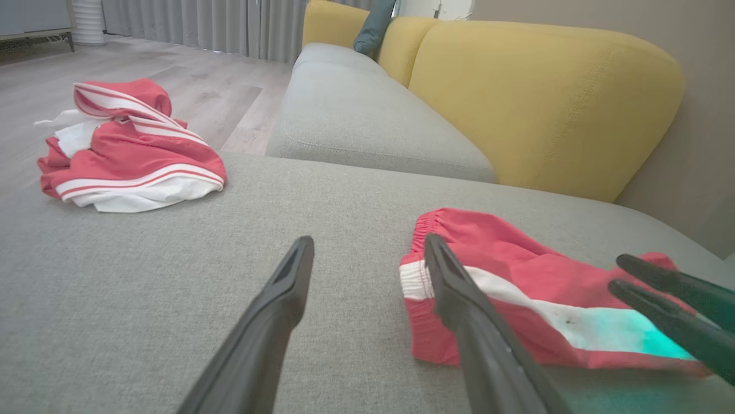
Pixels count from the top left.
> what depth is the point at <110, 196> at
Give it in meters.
0.25 meters, roughly.
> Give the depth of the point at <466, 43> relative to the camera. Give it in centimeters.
Roughly 100 centimeters.
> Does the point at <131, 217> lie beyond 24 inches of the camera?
No.
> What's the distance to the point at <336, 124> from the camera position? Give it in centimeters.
Estimated at 65 centimeters.
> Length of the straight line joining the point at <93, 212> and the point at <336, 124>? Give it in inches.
Roughly 19 inches.
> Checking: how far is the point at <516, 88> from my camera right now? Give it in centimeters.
I'd estimate 73 centimeters.
